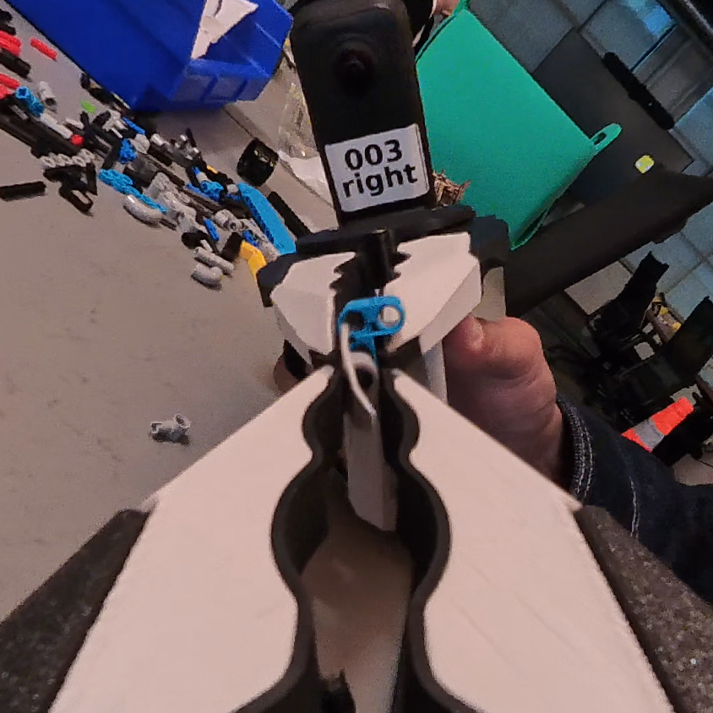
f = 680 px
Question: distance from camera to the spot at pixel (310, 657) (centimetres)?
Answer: It's about 7.1 cm away.

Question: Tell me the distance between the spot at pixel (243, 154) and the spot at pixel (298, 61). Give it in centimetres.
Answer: Roughly 31.3 cm in a straight line.

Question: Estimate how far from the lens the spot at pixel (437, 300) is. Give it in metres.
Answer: Approximately 0.186 m.

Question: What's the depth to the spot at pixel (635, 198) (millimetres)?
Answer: Depth: 1185 mm.

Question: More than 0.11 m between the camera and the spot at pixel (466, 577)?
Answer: no

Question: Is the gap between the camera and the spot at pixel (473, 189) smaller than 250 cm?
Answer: yes

